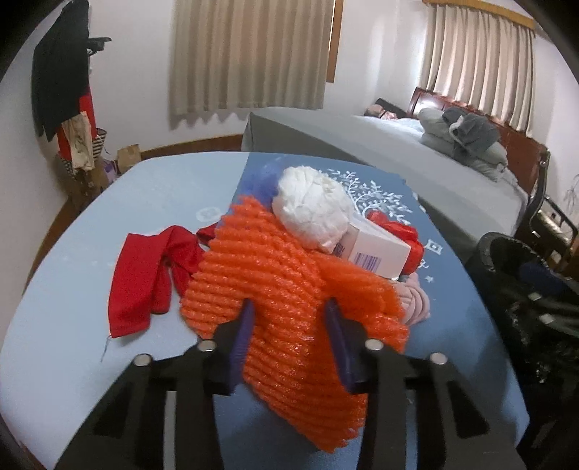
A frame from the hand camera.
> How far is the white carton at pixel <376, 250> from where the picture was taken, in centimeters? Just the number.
14
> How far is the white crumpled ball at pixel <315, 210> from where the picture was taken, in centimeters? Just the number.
12
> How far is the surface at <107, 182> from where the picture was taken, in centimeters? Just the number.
126
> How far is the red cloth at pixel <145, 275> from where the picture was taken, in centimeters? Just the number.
14
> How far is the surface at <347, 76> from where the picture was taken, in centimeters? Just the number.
200
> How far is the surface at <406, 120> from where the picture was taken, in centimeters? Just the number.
195
